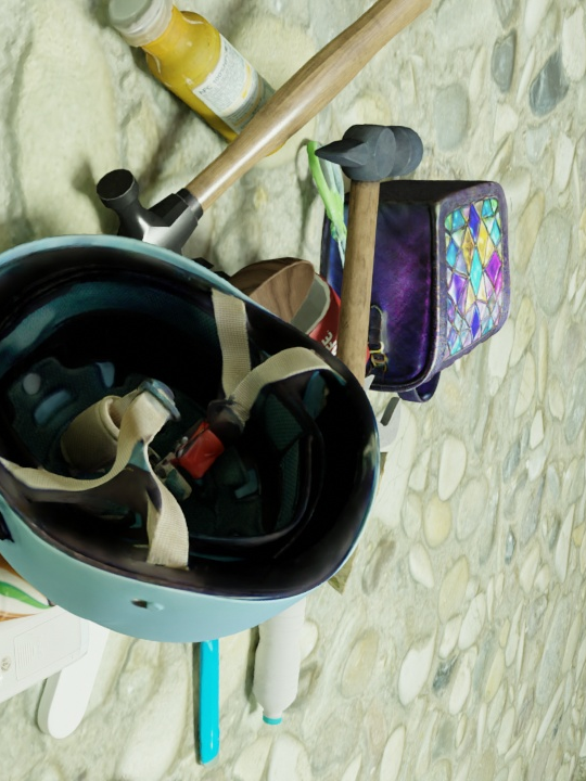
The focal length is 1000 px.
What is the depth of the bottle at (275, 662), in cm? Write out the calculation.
Endpoints: (287, 608), (274, 724)
True size ≈ 11.4 cm
Size in pixels = √((287 - 274)² + (724 - 608)²) = 117 px
Distance from the camera = focal length × true size / size in pixels = 1000 × 11.4 / 117 = 97.4 cm
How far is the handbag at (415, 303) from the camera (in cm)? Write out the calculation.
Endpoints: (415, 180), (415, 402)
True size ≈ 22.4 cm
Size in pixels = 402 - 180 = 222 px
Distance from the camera = focal length × true size / size in pixels = 1000 × 22.4 / 222 = 100.9 cm
